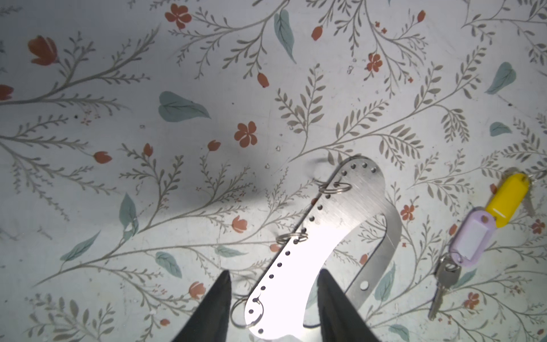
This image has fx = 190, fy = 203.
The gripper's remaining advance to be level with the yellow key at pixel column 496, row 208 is 72mm.
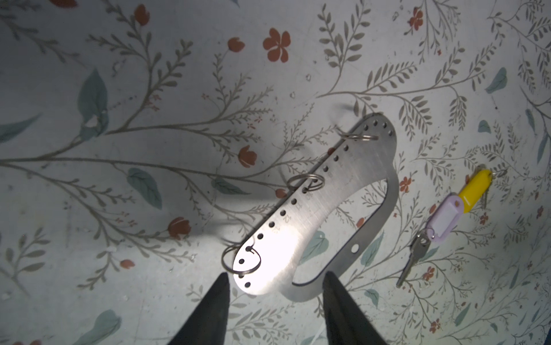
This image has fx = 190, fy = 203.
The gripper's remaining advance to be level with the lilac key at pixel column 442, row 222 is 80mm.
